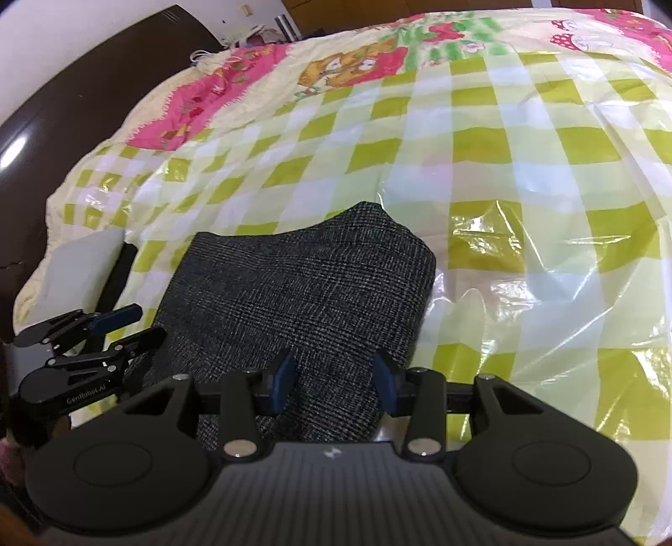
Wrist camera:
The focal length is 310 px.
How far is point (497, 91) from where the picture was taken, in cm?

Approximately 29.0 cm.

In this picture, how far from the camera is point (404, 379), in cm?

9.8 cm from the camera.

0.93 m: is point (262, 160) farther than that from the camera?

no

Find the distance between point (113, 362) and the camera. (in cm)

The depth is 18.4 cm.

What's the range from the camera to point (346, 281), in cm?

Approximately 17.9 cm.

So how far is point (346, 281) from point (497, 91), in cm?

I get 32.0 cm.

